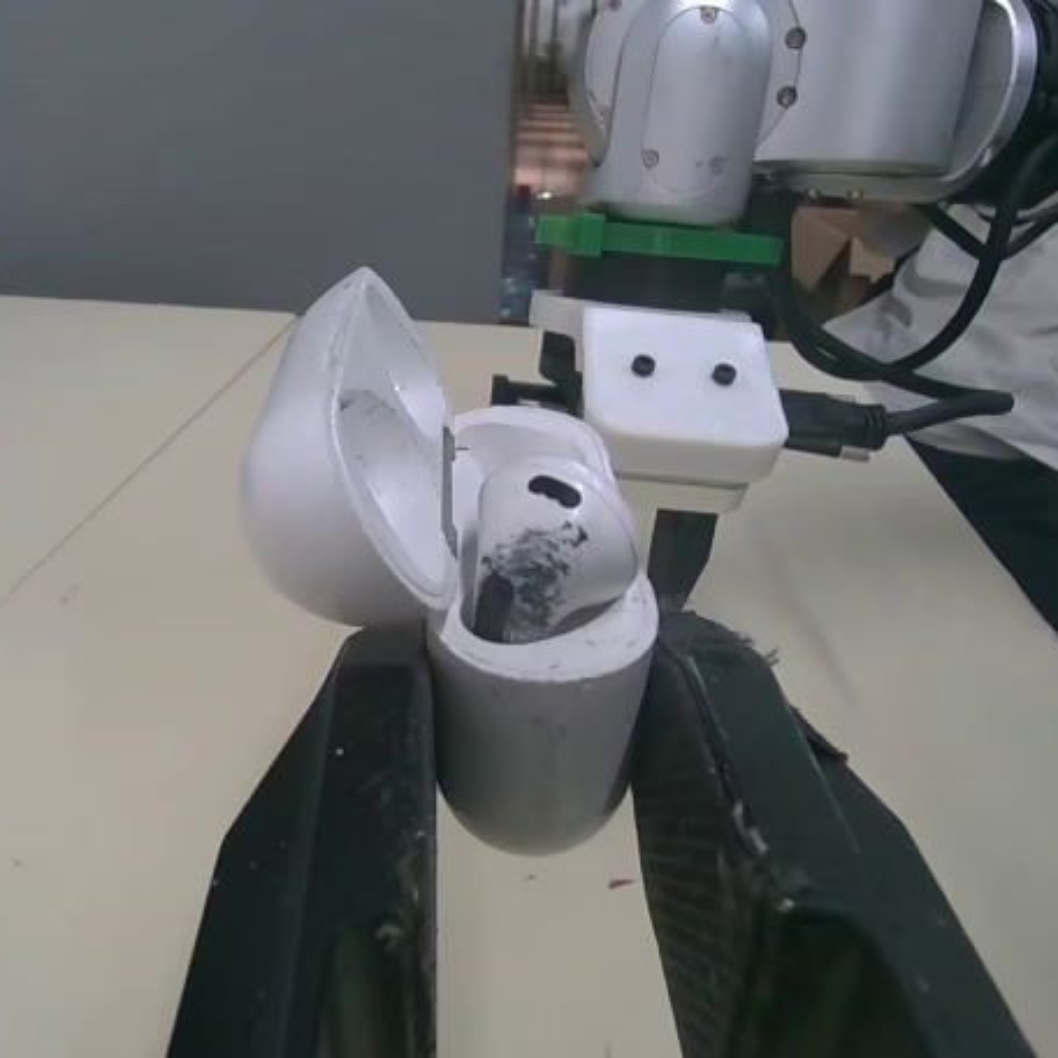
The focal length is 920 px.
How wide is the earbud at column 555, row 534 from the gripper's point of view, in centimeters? ~1.4 cm
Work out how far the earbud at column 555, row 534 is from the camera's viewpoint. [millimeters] ~77 mm
